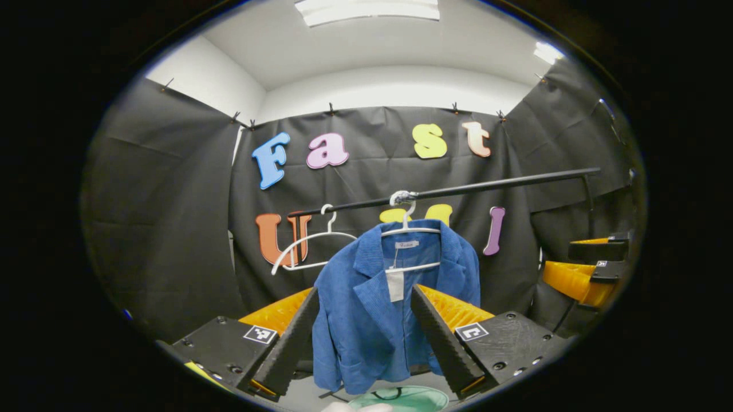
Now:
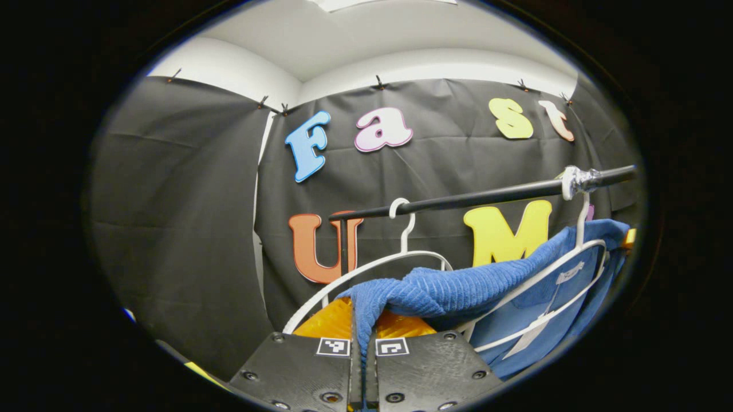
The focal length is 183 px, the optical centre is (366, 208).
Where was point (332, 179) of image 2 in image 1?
[289, 188]
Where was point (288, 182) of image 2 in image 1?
[254, 188]
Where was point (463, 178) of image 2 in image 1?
[381, 189]
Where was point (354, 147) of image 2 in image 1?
[306, 164]
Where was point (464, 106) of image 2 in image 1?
[392, 133]
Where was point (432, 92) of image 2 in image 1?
[370, 120]
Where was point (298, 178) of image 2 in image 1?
[262, 186]
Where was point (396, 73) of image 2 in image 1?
[350, 91]
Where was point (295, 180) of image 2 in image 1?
[260, 187]
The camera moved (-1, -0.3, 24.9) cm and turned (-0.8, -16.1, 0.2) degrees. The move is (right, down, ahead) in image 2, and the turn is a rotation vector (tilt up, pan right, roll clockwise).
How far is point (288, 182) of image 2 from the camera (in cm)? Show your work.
Same point in image 1: (254, 188)
Lens distortion: too large to triangulate
Depth by eye ≈ 66.6 cm
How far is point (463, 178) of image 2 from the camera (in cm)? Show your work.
Same point in image 1: (381, 189)
Lens distortion: too large to triangulate
Depth by eye ≈ 48.2 cm
